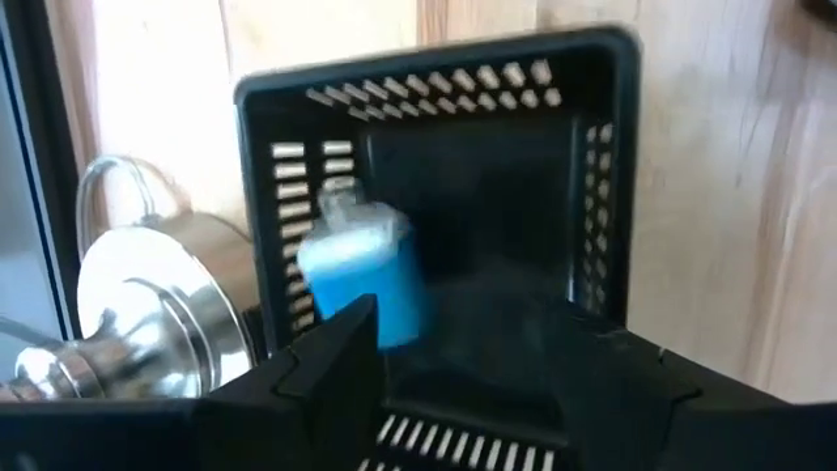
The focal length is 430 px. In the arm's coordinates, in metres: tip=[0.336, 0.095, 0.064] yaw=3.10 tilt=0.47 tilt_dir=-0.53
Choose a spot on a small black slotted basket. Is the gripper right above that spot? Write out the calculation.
Small black slotted basket: pixel (480, 131)
Where the gripper would land: (512, 269)
Offset right in the image ≈ -0.012 m
Offset up in the image ≈ 0.052 m
Image right, in the arm's axes = (cos(yaw), sin(yaw)) = (cos(3.10), sin(3.10)) = (-0.999, 0.042)
Image up, in the arm's axes = (-sin(yaw), cos(yaw)) = (-0.042, -0.999)
Move = offset right * image right + offset up * image up = -0.012 * (-0.999, 0.042) + 0.052 * (-0.042, -0.999) = (0.010, -0.052) m
Target = tip + move = (0.336, 0.095) + (0.010, -0.052) = (0.346, 0.043) m
Length of the move = sqrt(0.010^2 + (-0.052)^2) = 0.053 m
Lined up (within 0.02 m)? 0.053 >= 0.02, so no
